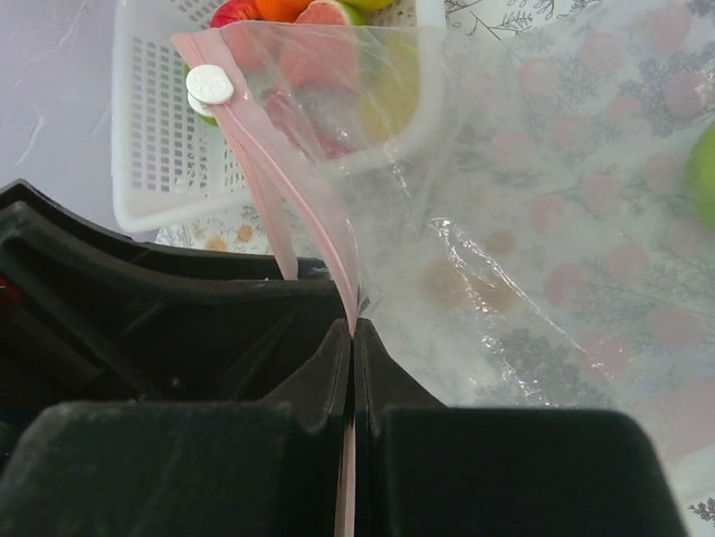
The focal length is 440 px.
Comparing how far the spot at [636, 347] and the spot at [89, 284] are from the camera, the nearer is the spot at [89, 284].
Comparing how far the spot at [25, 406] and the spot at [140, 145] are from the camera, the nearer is the spot at [25, 406].
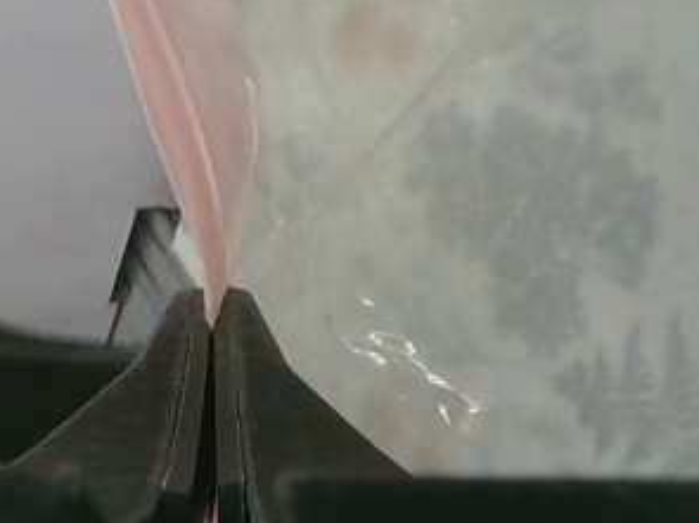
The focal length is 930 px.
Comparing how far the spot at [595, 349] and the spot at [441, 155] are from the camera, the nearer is the spot at [595, 349].
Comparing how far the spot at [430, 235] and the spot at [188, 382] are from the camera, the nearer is the spot at [188, 382].
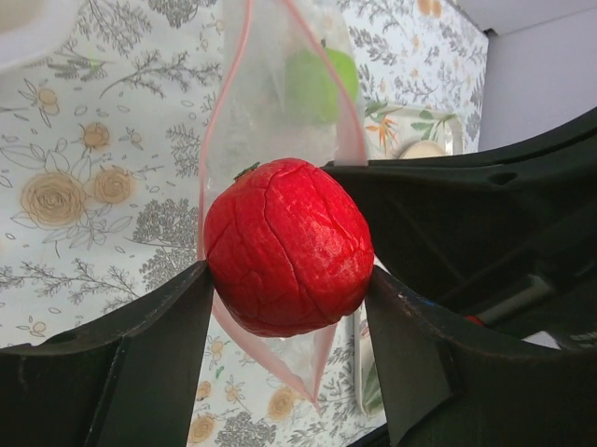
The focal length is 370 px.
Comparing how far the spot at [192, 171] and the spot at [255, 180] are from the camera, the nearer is the spot at [255, 180].
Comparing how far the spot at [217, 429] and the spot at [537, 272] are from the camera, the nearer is the spot at [537, 272].
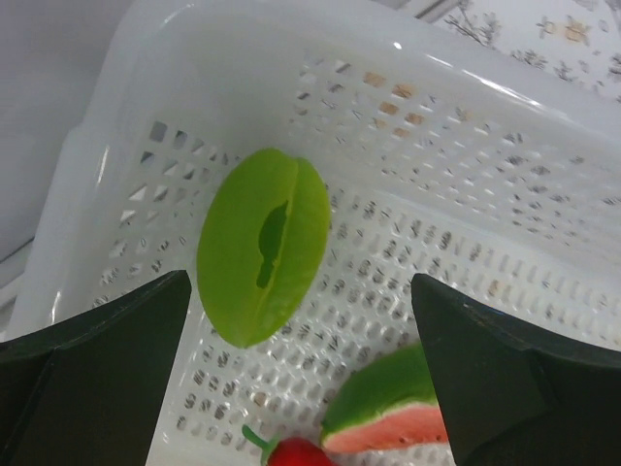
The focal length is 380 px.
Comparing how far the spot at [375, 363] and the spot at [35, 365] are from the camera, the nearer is the spot at [35, 365].
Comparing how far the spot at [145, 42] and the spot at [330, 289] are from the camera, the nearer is the spot at [145, 42].
